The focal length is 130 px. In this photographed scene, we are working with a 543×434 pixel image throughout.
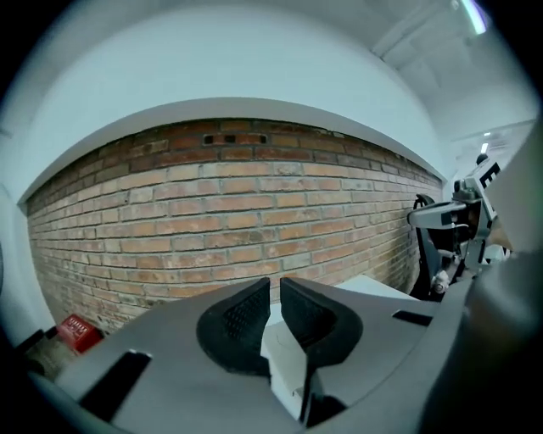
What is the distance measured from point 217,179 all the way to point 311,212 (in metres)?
0.35

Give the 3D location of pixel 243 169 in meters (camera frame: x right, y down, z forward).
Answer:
(-0.098, -0.157, 0.406)

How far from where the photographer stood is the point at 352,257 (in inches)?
20.64

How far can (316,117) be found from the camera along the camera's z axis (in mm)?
369

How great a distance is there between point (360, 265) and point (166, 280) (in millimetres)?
825

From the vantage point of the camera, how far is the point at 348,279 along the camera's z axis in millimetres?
521

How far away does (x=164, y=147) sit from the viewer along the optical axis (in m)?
0.33

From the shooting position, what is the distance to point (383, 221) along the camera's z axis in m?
0.58

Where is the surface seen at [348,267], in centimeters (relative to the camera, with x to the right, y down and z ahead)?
(35.0, 23.5, 51.9)

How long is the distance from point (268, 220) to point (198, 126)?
422mm

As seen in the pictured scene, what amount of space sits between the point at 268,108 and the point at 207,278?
22.86 inches

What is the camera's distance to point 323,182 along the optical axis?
482 mm

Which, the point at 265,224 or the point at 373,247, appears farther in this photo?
the point at 373,247

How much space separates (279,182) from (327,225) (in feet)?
0.82

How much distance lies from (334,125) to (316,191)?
0.28 m

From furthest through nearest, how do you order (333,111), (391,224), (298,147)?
(391,224), (298,147), (333,111)

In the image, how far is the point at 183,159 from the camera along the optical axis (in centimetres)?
35.6

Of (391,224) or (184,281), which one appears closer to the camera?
(184,281)

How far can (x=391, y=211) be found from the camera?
1.993 feet

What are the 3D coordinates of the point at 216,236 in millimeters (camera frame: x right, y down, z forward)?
(-178, 65, 388)

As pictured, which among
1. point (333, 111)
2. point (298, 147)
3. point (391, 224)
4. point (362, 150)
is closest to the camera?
point (333, 111)

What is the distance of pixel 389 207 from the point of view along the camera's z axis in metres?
0.60
